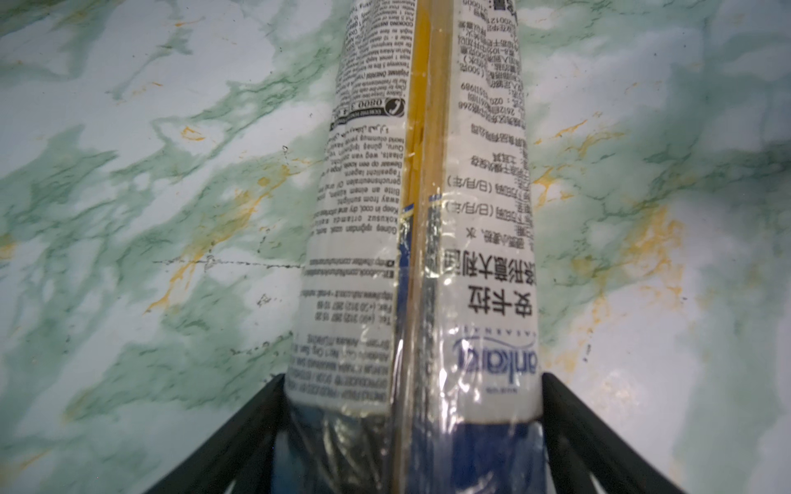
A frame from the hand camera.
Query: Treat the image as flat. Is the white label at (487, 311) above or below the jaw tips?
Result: above
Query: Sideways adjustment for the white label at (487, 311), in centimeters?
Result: right by 2.3 cm
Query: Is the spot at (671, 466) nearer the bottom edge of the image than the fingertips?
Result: yes
